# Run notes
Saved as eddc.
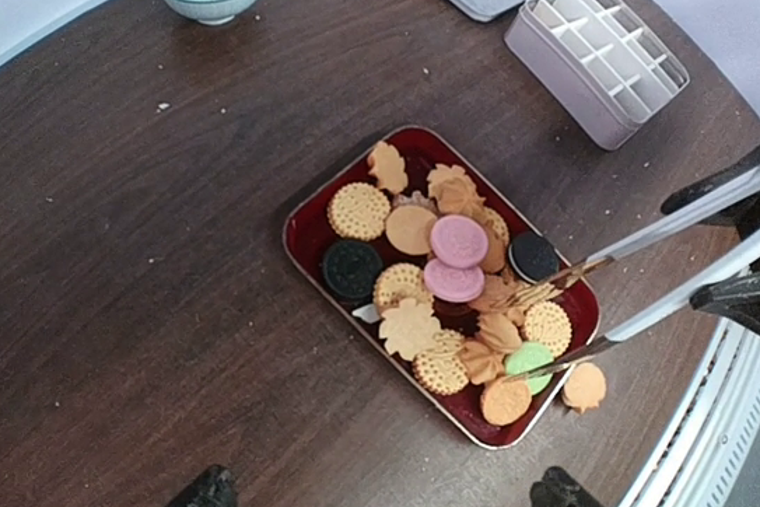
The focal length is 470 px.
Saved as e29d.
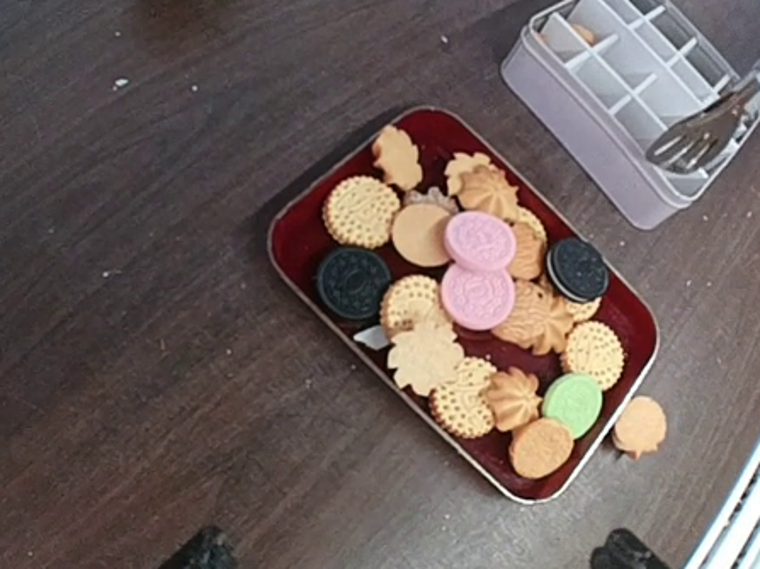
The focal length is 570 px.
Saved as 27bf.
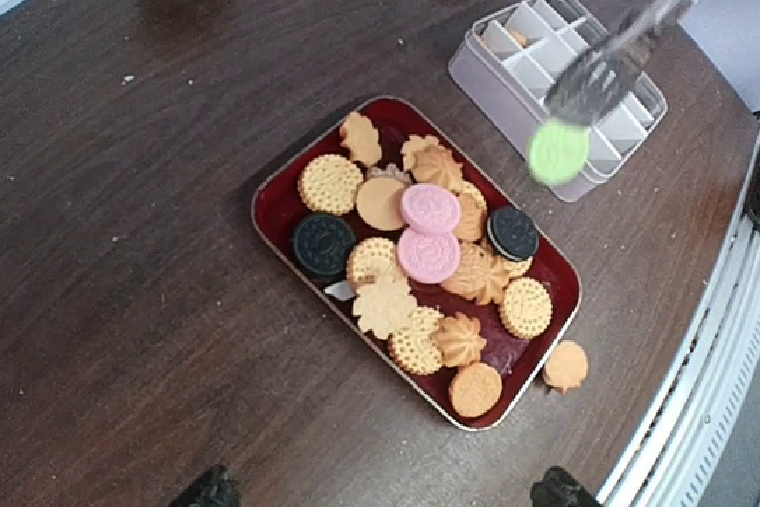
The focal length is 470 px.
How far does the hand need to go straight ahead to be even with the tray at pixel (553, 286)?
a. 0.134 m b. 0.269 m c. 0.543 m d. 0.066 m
b.
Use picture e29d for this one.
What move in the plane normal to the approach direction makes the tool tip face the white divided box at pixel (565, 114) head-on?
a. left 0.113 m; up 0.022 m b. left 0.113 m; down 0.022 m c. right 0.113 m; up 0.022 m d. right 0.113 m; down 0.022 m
c.
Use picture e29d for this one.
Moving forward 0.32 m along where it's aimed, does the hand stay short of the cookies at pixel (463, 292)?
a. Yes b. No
b.
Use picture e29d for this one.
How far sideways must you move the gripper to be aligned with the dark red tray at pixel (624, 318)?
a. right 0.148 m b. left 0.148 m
a.
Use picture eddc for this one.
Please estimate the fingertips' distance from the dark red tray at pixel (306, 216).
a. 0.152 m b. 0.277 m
b.
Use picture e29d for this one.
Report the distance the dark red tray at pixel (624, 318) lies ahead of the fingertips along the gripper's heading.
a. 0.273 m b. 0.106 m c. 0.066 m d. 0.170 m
a.
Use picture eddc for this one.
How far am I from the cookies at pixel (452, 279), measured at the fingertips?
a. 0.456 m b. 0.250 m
b.
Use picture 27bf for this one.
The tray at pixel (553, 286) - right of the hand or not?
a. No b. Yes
b.
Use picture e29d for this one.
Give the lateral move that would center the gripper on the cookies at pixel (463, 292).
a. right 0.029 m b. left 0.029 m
a.
